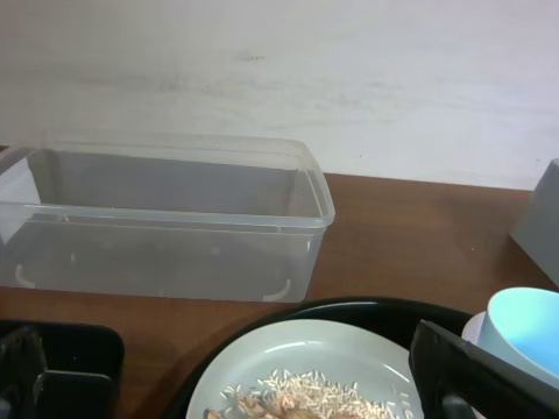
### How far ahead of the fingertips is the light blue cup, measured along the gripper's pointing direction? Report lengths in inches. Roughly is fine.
5

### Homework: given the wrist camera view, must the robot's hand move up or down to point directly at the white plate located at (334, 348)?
down

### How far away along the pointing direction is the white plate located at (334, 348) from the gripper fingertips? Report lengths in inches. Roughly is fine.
6

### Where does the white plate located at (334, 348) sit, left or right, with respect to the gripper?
right

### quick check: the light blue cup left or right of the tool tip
right

